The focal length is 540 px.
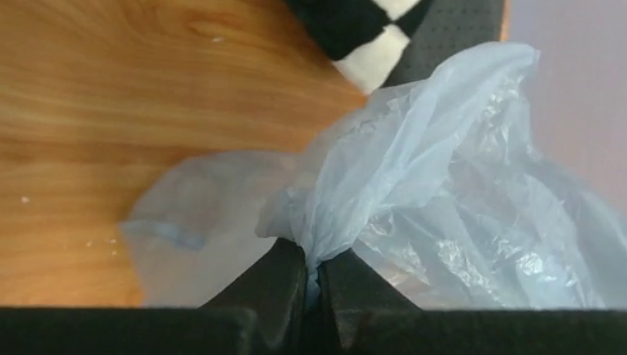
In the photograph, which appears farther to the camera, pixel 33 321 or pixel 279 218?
pixel 279 218

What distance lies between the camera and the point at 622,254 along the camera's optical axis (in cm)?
20.1

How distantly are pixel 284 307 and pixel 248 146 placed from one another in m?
0.339

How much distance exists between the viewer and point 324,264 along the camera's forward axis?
107 mm

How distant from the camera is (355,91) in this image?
51.2 cm

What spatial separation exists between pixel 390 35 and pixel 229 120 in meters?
0.133

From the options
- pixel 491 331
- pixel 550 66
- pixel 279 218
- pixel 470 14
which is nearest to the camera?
pixel 491 331

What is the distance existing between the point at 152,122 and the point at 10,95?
8.8 centimetres

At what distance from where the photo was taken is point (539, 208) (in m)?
0.198

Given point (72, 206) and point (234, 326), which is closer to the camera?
point (234, 326)

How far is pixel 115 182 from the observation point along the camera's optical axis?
0.336m

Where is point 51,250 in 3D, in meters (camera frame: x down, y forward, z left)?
(0.042, 0.310, 0.150)

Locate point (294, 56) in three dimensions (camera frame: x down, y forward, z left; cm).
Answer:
(-10.1, 44.5, 1.5)

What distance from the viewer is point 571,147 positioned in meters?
0.774

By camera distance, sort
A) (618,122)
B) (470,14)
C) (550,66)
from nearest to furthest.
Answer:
(470,14) < (618,122) < (550,66)

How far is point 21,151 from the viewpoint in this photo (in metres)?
0.293

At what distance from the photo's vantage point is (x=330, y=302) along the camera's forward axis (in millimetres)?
85

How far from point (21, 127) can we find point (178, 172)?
0.334ft

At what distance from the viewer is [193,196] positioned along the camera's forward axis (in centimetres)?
35.1

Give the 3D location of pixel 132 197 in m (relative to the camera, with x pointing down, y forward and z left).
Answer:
(0.013, 0.346, 0.116)

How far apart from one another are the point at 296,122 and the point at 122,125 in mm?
158

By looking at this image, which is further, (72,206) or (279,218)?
(72,206)

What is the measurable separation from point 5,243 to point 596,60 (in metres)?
0.761
